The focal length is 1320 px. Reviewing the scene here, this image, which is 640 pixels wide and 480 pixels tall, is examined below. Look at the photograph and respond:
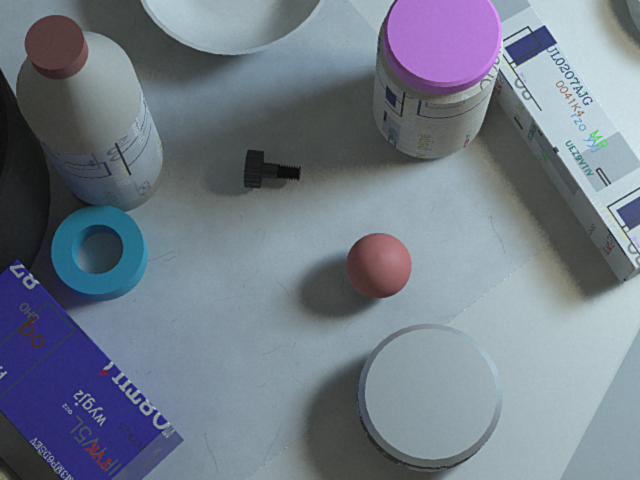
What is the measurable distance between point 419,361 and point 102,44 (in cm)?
25.8

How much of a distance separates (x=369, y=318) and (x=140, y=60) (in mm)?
229

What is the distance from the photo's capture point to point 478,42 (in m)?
0.74

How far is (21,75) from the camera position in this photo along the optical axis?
0.71 metres

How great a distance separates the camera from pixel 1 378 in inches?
29.06

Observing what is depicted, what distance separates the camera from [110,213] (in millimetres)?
819

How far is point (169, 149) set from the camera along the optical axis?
2.790ft

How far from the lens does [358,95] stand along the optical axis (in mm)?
859

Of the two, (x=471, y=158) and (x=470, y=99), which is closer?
(x=470, y=99)

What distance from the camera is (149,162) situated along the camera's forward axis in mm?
798

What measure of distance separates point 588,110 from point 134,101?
28.4 centimetres

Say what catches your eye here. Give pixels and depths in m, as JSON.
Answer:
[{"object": "jar", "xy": [435, 73], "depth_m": 0.733}]

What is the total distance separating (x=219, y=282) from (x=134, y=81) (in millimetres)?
160

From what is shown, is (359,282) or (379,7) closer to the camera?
(359,282)

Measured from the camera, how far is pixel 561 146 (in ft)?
2.65

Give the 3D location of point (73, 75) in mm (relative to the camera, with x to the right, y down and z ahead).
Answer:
(-127, -85, 678)

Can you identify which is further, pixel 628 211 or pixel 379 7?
pixel 379 7

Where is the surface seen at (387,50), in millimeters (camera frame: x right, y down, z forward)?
(38, -106, 739)
